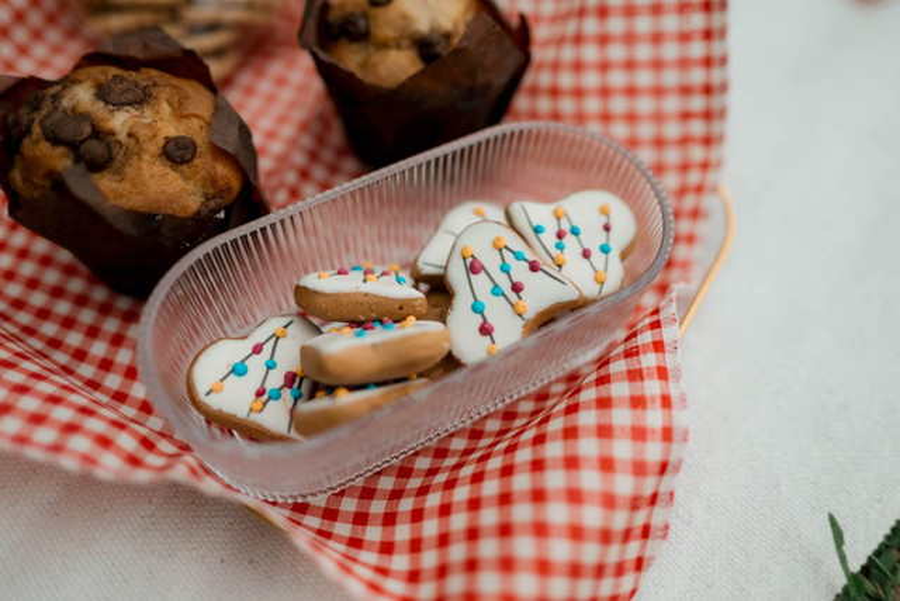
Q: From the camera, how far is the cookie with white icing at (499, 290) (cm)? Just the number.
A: 36.9
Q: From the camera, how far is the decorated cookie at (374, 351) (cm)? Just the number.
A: 33.2
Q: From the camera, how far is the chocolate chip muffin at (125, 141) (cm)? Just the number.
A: 37.3
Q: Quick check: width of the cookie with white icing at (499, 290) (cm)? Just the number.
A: 4.9
